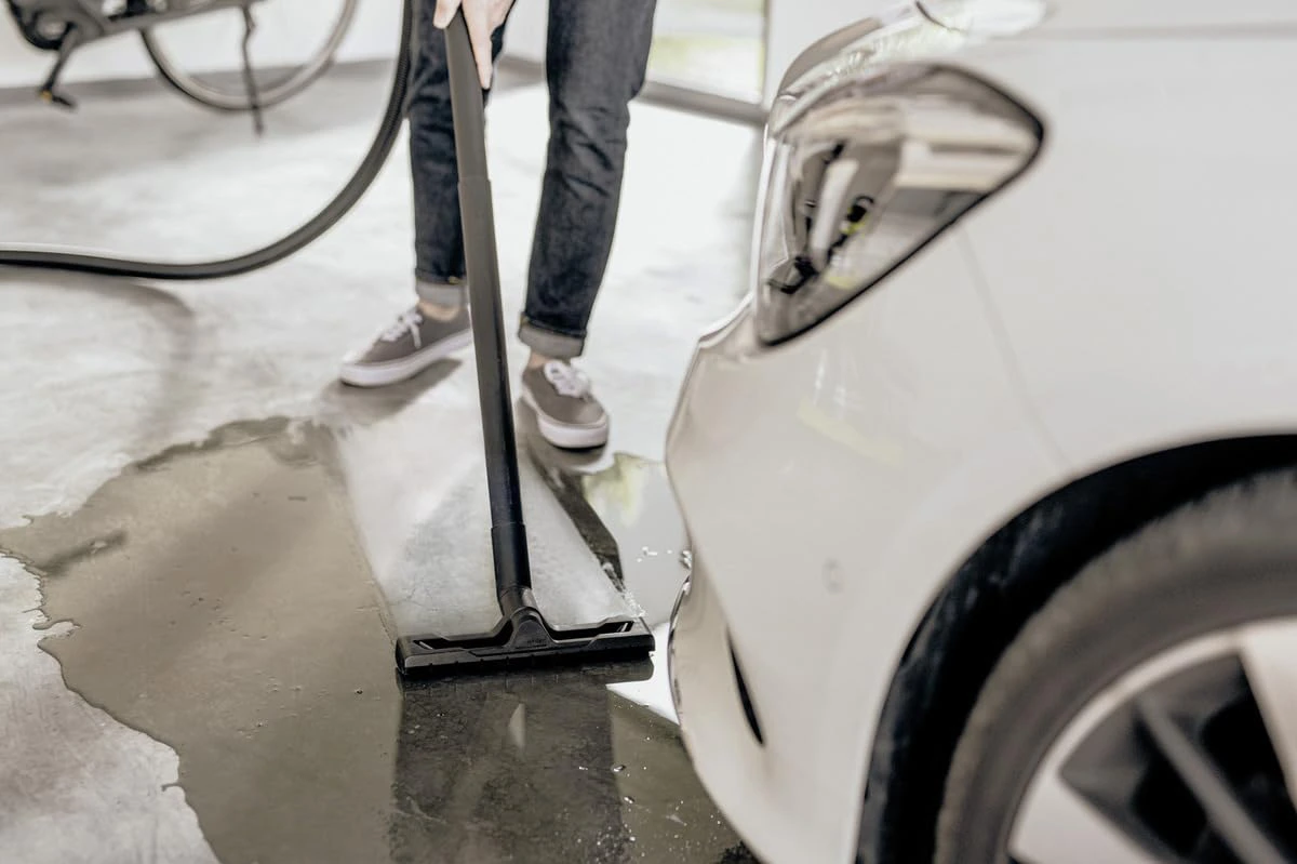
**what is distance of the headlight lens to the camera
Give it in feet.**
5.7 feet

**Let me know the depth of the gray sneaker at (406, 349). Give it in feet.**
10.5 feet

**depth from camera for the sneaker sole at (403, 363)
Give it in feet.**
10.5 feet

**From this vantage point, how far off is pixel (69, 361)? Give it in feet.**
10.5 feet

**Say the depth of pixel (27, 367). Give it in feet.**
10.4 feet

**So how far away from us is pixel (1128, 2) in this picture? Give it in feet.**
5.6 feet

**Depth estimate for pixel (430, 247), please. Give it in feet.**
10.3 feet

